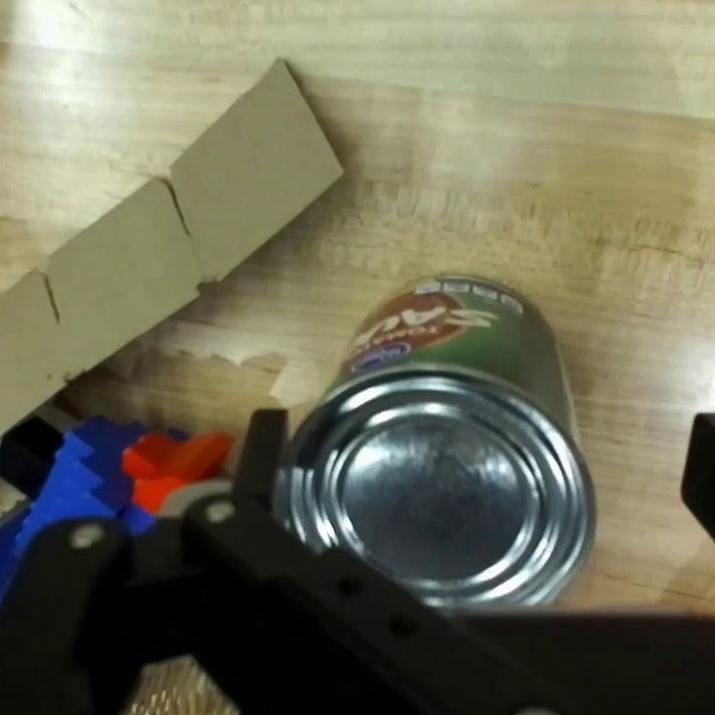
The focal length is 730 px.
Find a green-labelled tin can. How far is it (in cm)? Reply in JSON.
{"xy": [436, 483], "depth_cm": 15.5}
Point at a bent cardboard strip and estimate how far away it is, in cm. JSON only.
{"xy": [259, 167], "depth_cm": 19.9}
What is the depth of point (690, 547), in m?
0.230
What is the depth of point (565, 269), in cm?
20.6
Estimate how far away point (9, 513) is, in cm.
25.7
